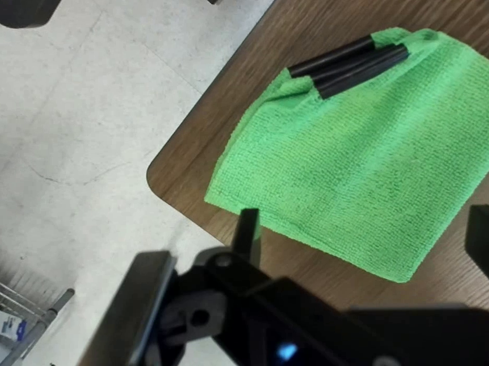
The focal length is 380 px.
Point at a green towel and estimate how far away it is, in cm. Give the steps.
Position in the image: (359, 165)
Edges: (310, 245), (438, 32)
Size in the image = sqrt((438 - 310)^2 + (245 - 32)^2) = 249 px
Real size ≈ 15.7 cm
Depth = focal length * real size / size in the image = 380 * 15.7 / 249 = 24.0 cm
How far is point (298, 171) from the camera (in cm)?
25.4
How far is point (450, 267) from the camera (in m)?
0.28
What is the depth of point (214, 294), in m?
0.11
